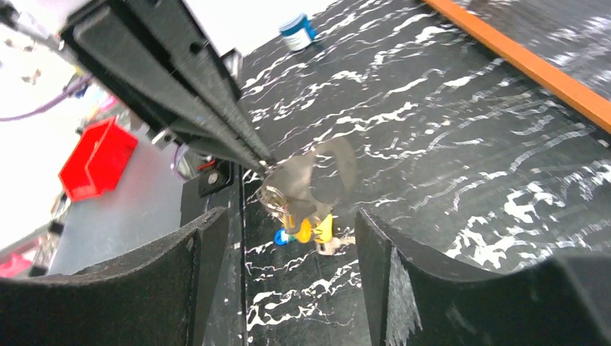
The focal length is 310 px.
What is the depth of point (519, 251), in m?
0.281
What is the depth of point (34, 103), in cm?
119.7
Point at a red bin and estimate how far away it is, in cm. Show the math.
Pixel: (92, 171)
Edge pixels: (75, 201), (119, 126)
Apparent size = sqrt((119 - 75)^2 + (201 - 126)^2) = 87 px
Physical size ≈ 19.9 cm
Distance = focal length * physical size / apparent size = 310 * 19.9 / 87 = 70.9 cm
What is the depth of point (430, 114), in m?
0.404
